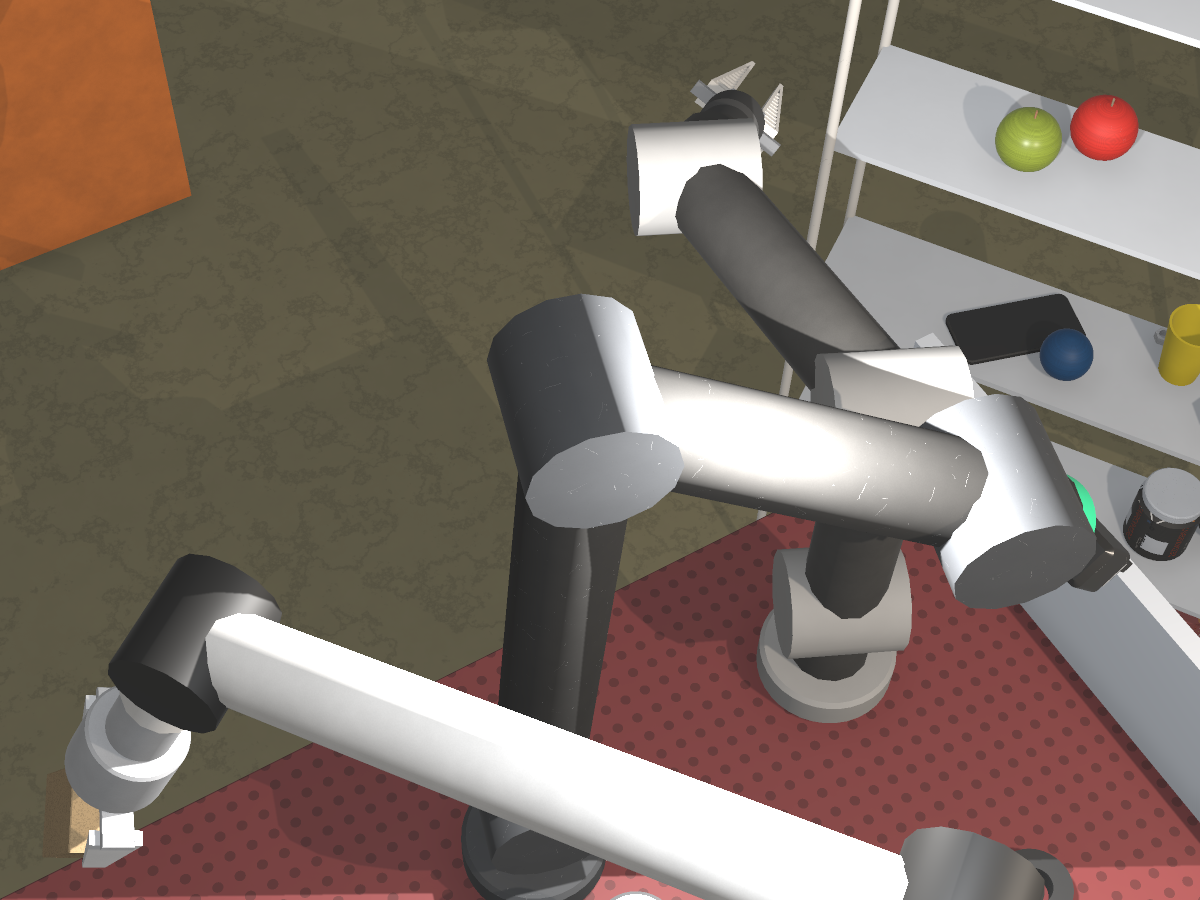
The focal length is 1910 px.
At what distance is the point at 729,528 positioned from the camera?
2872 millimetres

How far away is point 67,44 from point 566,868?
1.758 metres

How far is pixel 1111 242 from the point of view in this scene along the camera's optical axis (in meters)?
2.040

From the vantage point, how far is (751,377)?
3.038 m

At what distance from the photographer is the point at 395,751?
103.9 centimetres

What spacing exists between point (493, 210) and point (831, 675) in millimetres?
1700

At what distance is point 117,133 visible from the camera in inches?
119.23

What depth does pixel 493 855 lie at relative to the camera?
4.881 ft

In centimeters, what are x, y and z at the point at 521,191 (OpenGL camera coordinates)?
(-13.4, 44.1, -325.2)

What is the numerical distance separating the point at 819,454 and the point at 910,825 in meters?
0.624

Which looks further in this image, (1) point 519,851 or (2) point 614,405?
(1) point 519,851

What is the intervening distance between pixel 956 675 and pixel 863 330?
0.448m

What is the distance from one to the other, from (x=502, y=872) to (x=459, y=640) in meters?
1.178

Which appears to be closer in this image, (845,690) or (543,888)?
(543,888)

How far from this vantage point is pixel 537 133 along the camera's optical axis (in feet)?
10.931

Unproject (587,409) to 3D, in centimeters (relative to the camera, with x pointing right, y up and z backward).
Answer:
(-0.7, 2.3, -106.6)

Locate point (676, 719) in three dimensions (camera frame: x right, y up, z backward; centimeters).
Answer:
(6.8, -24.1, -170.3)

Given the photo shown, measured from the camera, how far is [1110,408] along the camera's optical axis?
2.280 metres

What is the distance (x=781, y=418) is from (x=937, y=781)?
0.654 m

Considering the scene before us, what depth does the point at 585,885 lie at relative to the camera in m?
1.578

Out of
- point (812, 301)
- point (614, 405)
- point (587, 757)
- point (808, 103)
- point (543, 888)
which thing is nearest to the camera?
point (587, 757)

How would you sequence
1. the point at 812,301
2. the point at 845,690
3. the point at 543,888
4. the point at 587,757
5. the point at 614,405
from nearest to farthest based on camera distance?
the point at 587,757 < the point at 614,405 < the point at 812,301 < the point at 543,888 < the point at 845,690

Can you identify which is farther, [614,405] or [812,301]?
[812,301]
